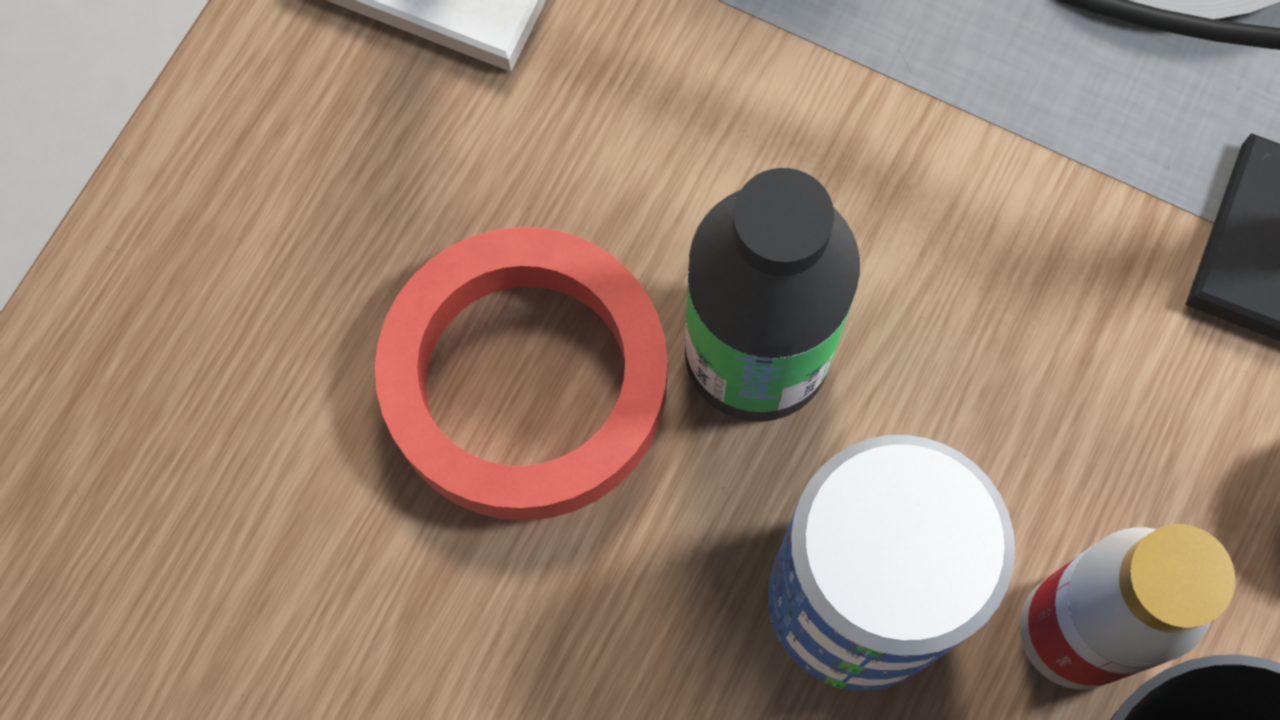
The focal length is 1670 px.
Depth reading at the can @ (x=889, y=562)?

Relative to the camera, the can @ (x=889, y=562) sits at a depth of 19.3 inches.

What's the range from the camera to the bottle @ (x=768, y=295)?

Relative to the camera, the bottle @ (x=768, y=295) sits at a depth of 20.3 inches.

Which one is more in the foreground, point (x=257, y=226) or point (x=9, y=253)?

Between point (x=257, y=226) and point (x=9, y=253), the one that comes first in depth is point (x=257, y=226).

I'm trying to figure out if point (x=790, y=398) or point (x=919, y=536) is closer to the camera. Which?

Comparing how far point (x=790, y=398) and point (x=919, y=536) are from the camera, the nearer is point (x=919, y=536).

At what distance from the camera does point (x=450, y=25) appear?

Measured from the camera, point (x=450, y=25) is 25.9 inches away.

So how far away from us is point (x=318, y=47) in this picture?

The distance from the camera to point (x=318, y=47) is 26.5 inches.

